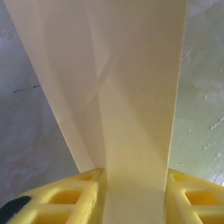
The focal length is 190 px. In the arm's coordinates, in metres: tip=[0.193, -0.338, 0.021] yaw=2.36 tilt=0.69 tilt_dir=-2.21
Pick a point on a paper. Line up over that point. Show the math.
Paper: at (130, 86)
Where the gripper would land: (133, 165)
Offset right in the picture ≈ -0.002 m
Offset up in the picture ≈ 0.042 m
Picture right, in the arm's axes = (cos(yaw), sin(yaw)) = (cos(2.36), sin(2.36)) = (-0.710, 0.704)
Picture up, in the arm's axes = (-sin(yaw), cos(yaw)) = (-0.704, -0.710)
Move = offset right * picture right + offset up * picture up = -0.002 * (-0.710, 0.704) + 0.042 * (-0.704, -0.710) = (-0.028, -0.031) m
Target = tip + move = (0.193, -0.338) + (-0.028, -0.031) = (0.165, -0.369) m
Distance to move = sqrt((-0.028)^2 + (-0.031)^2) = 0.042 m
Lined up before moving (within 0.02 m)? 0.042 >= 0.02, so no
